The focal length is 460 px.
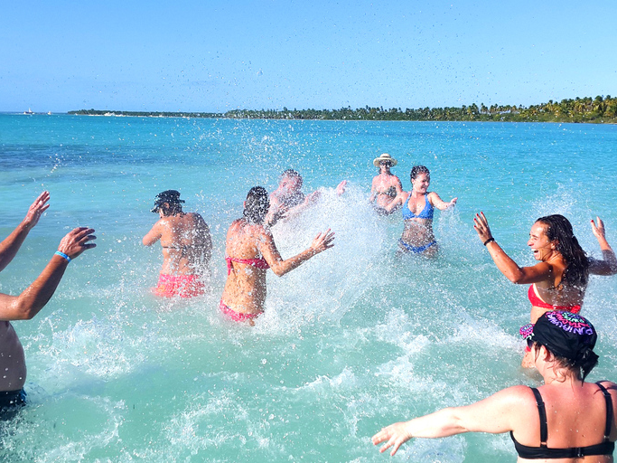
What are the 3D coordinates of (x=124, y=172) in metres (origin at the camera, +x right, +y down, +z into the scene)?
(-8.71, -2.80, 21.89)

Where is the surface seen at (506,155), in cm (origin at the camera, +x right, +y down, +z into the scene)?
(1339, -511, 3152)

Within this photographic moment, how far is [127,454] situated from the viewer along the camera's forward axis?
3712mm

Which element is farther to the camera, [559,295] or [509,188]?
[509,188]

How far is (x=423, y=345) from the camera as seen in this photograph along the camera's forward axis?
5382mm

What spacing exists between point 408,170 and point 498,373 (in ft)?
67.3

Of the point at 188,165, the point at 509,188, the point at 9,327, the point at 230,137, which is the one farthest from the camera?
the point at 230,137

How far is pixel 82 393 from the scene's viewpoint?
444 centimetres

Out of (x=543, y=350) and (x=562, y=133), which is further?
(x=562, y=133)

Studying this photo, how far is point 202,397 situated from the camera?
4444 mm

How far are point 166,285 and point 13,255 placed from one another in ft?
8.06

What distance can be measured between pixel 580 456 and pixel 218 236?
27.4 feet

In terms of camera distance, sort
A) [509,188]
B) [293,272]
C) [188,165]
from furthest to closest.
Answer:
[188,165], [509,188], [293,272]

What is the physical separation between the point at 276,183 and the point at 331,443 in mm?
12664

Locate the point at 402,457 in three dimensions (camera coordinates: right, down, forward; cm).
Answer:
(75, 179, 370)

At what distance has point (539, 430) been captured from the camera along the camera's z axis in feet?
7.30

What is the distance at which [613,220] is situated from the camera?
1214 cm

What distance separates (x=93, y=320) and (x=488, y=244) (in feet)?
15.6

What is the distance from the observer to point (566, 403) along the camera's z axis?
87.9 inches

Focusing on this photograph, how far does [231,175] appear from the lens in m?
21.2

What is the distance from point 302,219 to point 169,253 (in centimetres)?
382

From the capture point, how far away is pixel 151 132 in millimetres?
59868

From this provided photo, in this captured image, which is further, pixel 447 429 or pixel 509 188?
pixel 509 188
